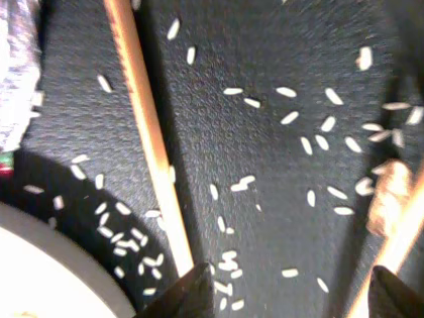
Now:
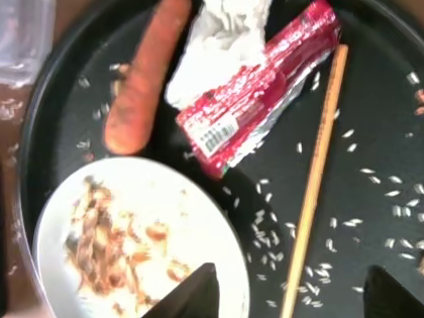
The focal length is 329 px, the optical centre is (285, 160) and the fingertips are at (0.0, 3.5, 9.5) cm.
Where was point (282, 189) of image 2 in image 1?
[111, 162]
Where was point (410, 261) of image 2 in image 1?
[350, 218]
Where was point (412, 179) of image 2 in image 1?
[313, 83]
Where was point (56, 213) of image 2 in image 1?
out of view
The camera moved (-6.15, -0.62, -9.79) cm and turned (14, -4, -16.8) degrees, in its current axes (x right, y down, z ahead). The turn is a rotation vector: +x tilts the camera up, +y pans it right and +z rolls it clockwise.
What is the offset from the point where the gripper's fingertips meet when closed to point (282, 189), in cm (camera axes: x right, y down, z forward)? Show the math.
In image 1: (111, 162)
Lens distortion: small
Without the rotation = (111, 162) rotated by (-14, 4, 16.8) degrees = (132, 195)
Disparity in x = 132 − 282 = -150 px
Pixels from centre = 132 − 285 = -153 px
Depth = (focal length × move right − pixels from centre × move ahead) / disparity = (329 × (-6.15) − (-153) × (-9.79)) / (-150) = (-2023.35 − 1497.87) / (-150) = -3521.22 / (-150) = 23.5 cm
Right of the camera = (x − centre x) × depth / focal length = (282 − 285) × 23.5 / 329 = -0.2 cm
Down from the camera = (y − centre y) × depth / focal length = (189 − 160) × 23.5 / 329 = 2.1 cm
From the fingertips = (right, down, depth) − fingertips = (-0.2, 2.1, 23.5) − (0.0, 3.5, 9.5) = (-0.2, -1.4, 14.0) cm
Between the fingers? no
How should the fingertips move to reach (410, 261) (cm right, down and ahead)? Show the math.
In image 1: (350, 218)
Lens distortion: small
Without the rotation = (350, 218) rotated by (-14, 4, 16.8) degrees = (346, 329)
Disparity in y = 329 − 261 = 68 px
Pixels from centre = 329 − 160 = 169 px
Depth = (focal length × move down − pixels from centre × move ahead) / disparity = (329 × (-0.62) − 169 × (-9.79)) / 68 = (-203.98 − (-1654.51)) / 68 = 1450.53 / 68 = 21.3 cm
Right of the camera = (x − centre x) × depth / focal length = (410 − 285) × 21.3 / 329 = 8.1 cm
Down from the camera = (y − centre y) × depth / focal length = (261 − 160) × 21.3 / 329 = 6.5 cm
From the fingertips = (right, down, depth) − fingertips = (8.1, 6.5, 21.3) − (0.0, 3.5, 9.5) = (8.1, 3.0, 11.8) cm
Between the fingers? no
